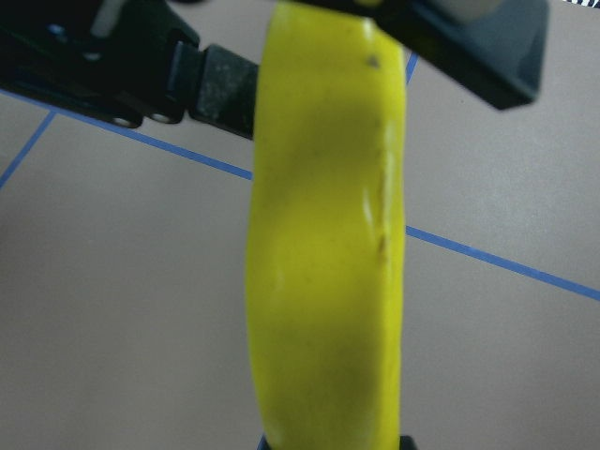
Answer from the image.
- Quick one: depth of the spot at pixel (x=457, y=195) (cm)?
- 47.6 centimetres.
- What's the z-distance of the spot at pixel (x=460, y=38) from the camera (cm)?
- 7.3 centimetres.
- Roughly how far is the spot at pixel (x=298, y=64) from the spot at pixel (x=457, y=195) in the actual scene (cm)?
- 40.8 centimetres.
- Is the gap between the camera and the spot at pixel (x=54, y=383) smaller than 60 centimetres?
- Yep.
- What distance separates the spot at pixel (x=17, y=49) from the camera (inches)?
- 4.1 inches.
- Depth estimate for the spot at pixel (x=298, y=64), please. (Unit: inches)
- 4.2 inches.
